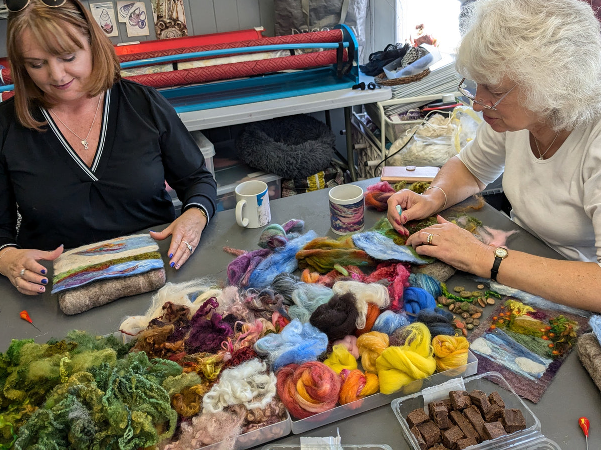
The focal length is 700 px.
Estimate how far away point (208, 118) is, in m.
2.17
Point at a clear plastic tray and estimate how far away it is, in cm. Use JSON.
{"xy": [380, 398], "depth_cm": 103.2}
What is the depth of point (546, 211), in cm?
139.4
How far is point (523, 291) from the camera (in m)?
1.23
